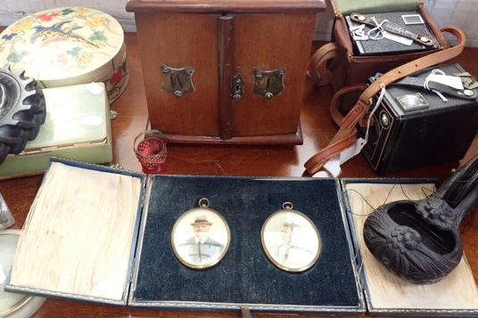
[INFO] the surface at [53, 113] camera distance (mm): 888
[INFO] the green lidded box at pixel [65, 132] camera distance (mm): 871
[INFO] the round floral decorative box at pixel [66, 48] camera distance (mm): 961
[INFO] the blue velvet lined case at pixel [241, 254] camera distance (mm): 814
